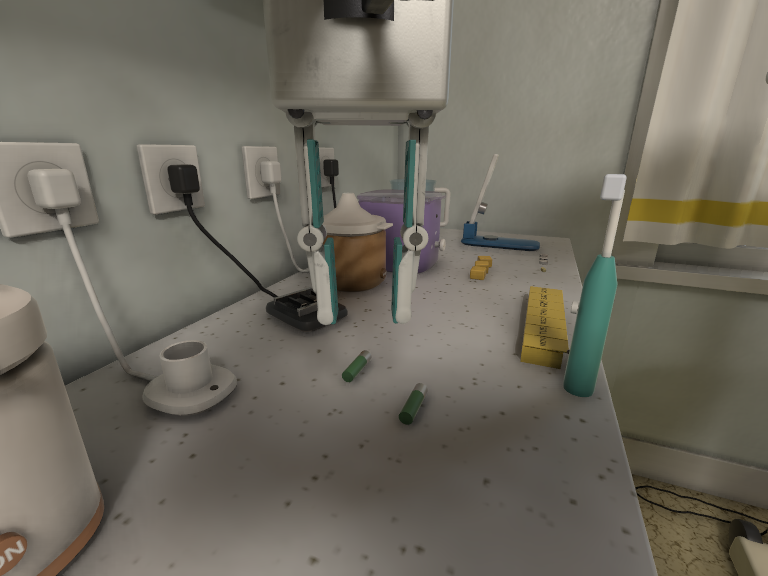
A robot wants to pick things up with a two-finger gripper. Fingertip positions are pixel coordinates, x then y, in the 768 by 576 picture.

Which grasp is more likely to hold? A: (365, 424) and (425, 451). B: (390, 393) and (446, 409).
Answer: B

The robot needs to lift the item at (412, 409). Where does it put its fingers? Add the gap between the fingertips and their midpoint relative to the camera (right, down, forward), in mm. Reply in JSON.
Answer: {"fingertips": [[397, 402], [432, 411]], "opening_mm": 35, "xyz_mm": [30, 115, 367]}

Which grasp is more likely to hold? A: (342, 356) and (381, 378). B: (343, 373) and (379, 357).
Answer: A

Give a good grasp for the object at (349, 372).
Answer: [[345, 365], [372, 372]]

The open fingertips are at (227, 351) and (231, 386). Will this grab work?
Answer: No

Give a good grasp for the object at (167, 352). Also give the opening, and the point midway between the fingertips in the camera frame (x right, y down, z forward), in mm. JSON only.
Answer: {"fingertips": [[137, 393], [236, 369]], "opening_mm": 88, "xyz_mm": [-192, 92, 374]}

